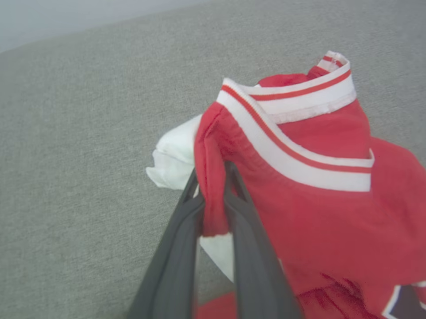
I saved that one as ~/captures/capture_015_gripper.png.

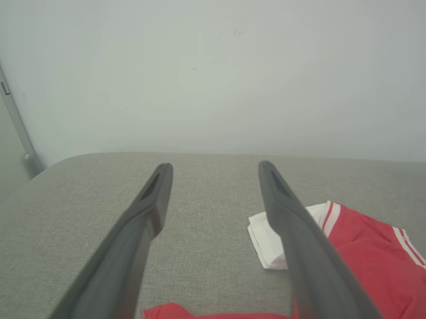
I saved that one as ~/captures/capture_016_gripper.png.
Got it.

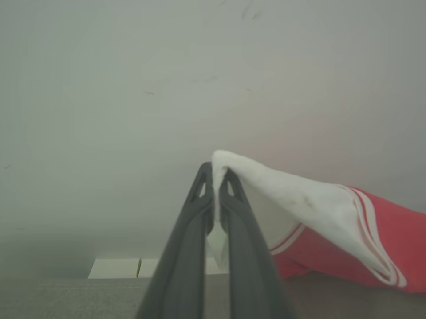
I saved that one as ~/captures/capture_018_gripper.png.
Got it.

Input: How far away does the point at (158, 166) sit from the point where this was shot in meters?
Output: ~0.335 meters
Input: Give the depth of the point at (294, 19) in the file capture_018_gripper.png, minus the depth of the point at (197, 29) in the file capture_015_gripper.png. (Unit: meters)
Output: -0.037 meters
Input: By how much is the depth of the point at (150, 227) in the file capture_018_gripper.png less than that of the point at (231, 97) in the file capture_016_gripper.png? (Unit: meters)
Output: 0.222 meters
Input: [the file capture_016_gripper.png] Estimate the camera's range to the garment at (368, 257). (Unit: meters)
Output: ~0.203 meters
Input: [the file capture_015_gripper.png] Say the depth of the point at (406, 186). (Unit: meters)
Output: ~0.130 meters
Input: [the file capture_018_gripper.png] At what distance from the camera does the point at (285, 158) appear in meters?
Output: ~0.329 meters
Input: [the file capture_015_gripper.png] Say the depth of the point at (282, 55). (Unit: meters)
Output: ~0.233 meters
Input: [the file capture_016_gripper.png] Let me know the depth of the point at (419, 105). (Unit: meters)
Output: ~0.592 meters
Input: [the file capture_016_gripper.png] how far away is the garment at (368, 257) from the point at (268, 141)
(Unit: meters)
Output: ~0.489 meters
